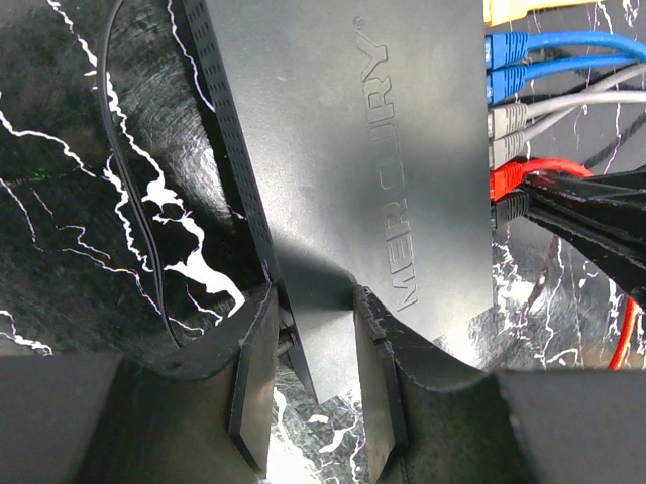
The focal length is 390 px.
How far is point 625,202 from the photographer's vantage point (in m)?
0.158

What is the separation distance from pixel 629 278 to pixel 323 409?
14.6cm

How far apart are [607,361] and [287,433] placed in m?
0.299

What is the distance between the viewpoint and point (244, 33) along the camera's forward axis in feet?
0.356

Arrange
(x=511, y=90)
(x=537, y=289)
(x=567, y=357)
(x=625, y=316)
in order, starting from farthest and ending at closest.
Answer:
(x=625, y=316) > (x=567, y=357) > (x=537, y=289) > (x=511, y=90)

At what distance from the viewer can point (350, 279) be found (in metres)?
0.148

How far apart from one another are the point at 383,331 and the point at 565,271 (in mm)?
221

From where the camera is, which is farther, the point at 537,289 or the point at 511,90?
the point at 537,289

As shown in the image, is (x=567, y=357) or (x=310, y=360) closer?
(x=310, y=360)

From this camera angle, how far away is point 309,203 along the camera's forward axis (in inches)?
5.15

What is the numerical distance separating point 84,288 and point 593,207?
20.1 cm

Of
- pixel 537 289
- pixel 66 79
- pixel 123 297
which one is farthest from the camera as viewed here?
pixel 537 289

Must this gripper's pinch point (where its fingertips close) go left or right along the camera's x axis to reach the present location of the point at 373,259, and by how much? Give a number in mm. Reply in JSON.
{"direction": "right", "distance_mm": 21}

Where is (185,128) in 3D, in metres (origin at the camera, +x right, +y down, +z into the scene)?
(-0.046, -0.039, 0.129)

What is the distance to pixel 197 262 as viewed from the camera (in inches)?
5.67

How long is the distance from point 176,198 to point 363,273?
0.238ft

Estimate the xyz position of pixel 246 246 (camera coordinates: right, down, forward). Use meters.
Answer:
(-0.030, 0.000, 0.151)

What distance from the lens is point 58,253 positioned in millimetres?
122

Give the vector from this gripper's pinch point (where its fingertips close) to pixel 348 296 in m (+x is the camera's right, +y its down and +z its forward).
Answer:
(0.011, 0.000, 0.000)

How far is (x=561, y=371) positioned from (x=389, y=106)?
117 millimetres

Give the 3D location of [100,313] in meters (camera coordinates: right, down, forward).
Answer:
(-0.076, 0.023, 0.133)

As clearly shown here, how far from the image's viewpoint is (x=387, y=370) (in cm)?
7.5

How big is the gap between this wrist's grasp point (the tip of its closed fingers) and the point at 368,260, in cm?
2.3

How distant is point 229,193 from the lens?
0.142 meters

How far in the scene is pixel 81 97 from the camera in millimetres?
114

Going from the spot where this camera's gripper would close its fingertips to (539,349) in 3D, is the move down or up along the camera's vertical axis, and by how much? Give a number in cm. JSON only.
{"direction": "down", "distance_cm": 5.4}

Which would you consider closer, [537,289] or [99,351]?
[99,351]
